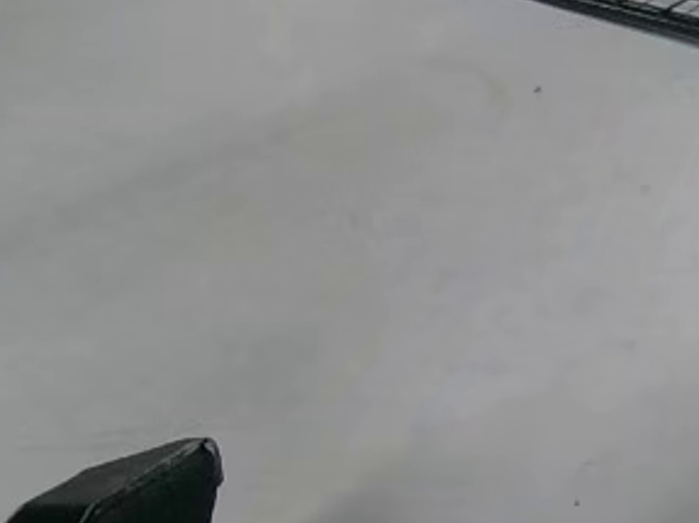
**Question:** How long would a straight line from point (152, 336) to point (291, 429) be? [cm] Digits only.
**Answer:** 3.5

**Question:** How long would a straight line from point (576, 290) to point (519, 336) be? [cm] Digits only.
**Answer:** 1.4

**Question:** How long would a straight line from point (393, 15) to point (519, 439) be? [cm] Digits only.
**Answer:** 14.0

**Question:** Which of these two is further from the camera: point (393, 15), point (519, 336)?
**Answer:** point (393, 15)

